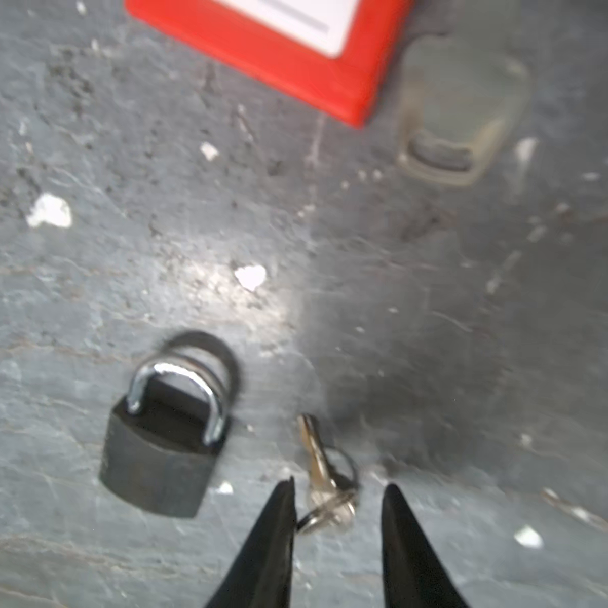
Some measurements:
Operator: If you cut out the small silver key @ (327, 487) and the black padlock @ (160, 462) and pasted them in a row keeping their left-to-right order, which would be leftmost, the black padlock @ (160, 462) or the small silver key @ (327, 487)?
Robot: the black padlock
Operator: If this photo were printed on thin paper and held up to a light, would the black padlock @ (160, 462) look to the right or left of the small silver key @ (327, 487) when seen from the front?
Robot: left
